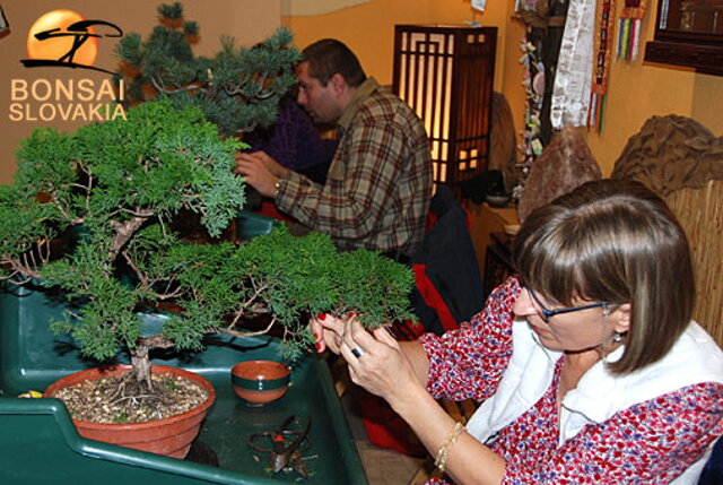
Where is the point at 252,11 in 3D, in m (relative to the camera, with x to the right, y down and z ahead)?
(-0.54, -1.15, 4.10)

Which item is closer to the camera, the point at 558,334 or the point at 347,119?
the point at 558,334

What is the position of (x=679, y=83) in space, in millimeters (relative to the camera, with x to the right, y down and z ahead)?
(1025, -514, 2658)

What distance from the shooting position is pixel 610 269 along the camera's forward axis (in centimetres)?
132

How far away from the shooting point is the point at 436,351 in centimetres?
178

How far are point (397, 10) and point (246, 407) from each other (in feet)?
13.5

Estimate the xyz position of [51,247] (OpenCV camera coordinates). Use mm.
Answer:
(-816, 12, 2170)

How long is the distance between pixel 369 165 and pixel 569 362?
5.42 feet

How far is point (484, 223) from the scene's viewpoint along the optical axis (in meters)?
4.98

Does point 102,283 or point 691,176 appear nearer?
point 102,283

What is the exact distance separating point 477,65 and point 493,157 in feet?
2.30

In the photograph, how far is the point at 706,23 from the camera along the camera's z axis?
2.27 metres

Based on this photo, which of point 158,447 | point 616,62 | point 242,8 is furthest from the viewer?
point 242,8

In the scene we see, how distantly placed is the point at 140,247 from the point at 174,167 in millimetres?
375

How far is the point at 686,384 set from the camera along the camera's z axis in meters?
1.32

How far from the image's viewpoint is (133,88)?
275 centimetres

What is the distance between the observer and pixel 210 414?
169 centimetres

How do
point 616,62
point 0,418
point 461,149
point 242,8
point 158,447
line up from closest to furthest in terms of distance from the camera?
point 0,418 < point 158,447 < point 616,62 < point 242,8 < point 461,149

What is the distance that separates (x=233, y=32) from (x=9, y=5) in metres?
1.12

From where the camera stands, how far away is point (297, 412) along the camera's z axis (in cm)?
171

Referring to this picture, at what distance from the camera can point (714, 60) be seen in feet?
7.22

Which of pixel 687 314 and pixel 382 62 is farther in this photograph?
pixel 382 62

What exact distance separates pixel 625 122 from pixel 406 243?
95cm
